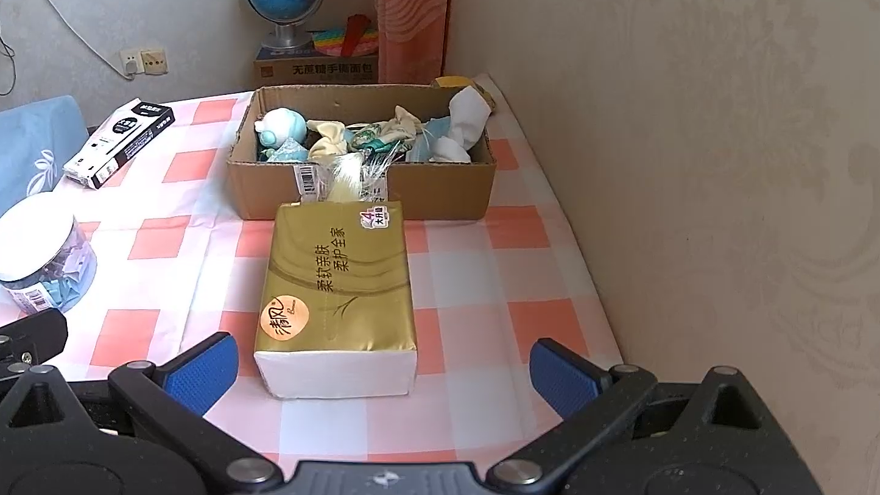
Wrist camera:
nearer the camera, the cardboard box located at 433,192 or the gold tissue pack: gold tissue pack
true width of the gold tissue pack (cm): 9.2
